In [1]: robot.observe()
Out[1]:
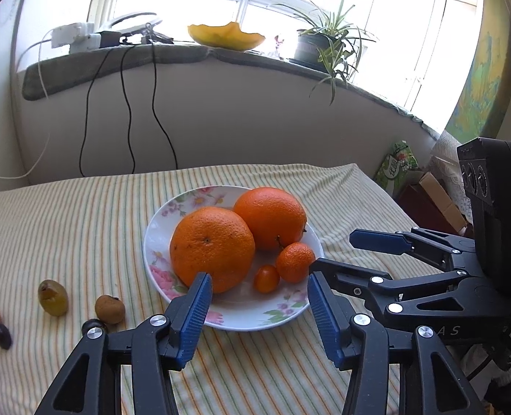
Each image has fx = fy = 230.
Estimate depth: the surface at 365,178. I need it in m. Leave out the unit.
0.465
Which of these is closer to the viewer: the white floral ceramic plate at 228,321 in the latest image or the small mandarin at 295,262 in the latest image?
white floral ceramic plate
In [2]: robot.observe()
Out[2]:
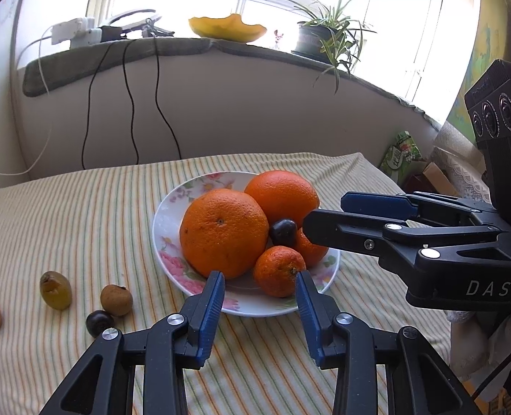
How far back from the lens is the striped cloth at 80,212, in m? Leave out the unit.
0.210
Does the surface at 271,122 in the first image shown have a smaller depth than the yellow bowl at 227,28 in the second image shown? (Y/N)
N
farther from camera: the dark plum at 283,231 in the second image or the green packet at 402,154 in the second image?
green packet
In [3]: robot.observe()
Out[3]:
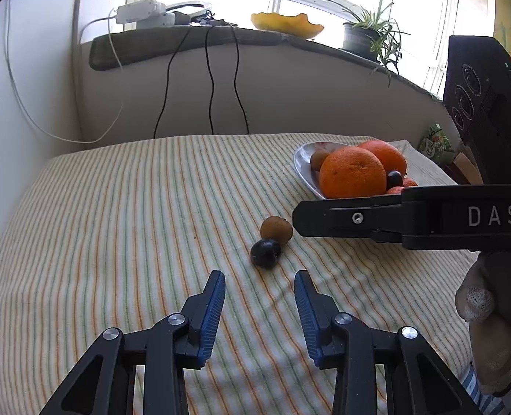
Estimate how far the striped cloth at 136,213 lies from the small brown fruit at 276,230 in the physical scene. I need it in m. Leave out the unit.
0.136
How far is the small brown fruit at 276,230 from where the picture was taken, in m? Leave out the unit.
0.183
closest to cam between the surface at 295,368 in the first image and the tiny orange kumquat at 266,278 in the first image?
surface at 295,368 in the first image
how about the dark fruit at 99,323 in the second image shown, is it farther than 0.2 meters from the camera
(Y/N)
N
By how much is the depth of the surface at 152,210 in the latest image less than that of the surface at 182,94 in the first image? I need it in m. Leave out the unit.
0.202
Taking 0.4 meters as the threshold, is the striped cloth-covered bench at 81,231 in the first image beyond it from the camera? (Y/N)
N
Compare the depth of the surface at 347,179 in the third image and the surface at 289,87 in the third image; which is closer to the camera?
surface at 347,179 in the third image
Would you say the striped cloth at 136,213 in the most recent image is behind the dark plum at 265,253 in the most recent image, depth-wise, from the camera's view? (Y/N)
Y
